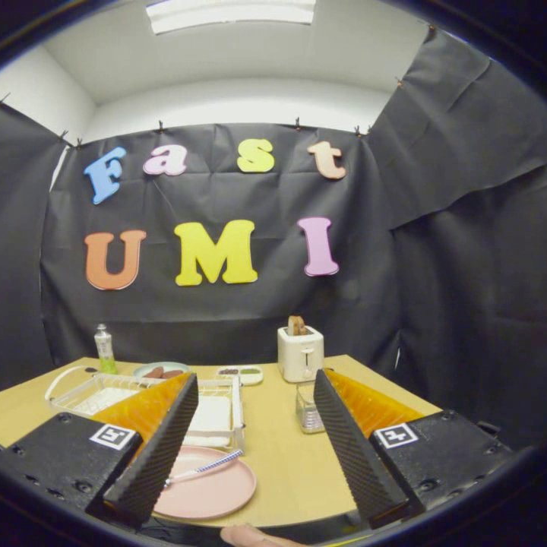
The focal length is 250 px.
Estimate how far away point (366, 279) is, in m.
1.091
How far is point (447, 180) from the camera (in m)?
0.635
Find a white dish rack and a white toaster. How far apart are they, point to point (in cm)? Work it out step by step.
White dish rack: at (216, 431), depth ≈ 30.3 cm
White toaster: at (300, 348), depth ≈ 67.5 cm
Difference across the image ≈ 19.1 cm
Depth difference = 67.5 - 30.3 = 37.2 cm
Straight-line distance = sqrt(difference across the image^2 + depth difference^2) = sqrt(19.1^2 + 37.2^2) = 41.8 cm
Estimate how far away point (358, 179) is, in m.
1.142
